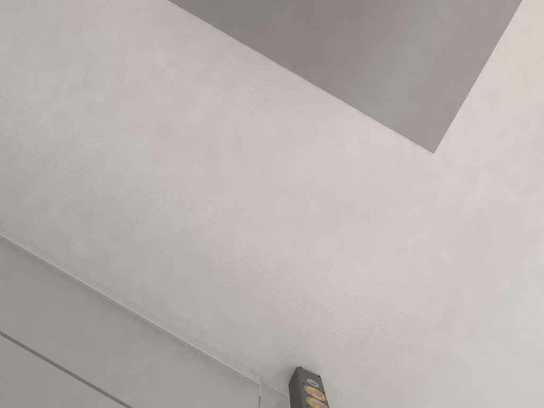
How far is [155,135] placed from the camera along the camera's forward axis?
2641 millimetres

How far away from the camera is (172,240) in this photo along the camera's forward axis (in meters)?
2.64

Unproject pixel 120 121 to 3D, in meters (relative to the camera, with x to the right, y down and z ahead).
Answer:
(-0.85, -0.46, 2.64)

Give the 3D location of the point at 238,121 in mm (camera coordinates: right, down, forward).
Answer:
(-189, -463, 2641)

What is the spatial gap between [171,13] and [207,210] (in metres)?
1.12

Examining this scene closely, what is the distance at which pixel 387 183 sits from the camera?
8.66 ft

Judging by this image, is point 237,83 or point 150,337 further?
point 237,83

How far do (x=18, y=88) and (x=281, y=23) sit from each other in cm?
152

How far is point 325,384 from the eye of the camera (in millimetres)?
2641

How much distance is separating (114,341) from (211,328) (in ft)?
2.20

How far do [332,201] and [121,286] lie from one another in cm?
128

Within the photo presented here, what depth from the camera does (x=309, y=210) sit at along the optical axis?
8.66 feet

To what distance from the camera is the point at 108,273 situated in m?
2.64

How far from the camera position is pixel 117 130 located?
2.64 metres

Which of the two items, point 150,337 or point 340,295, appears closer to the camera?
point 150,337

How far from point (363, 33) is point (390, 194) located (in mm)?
911

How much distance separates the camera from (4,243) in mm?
2453

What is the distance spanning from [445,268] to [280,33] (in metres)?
1.61

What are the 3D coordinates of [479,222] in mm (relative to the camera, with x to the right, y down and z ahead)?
(1166, 106, 2641)

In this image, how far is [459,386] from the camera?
2641 mm
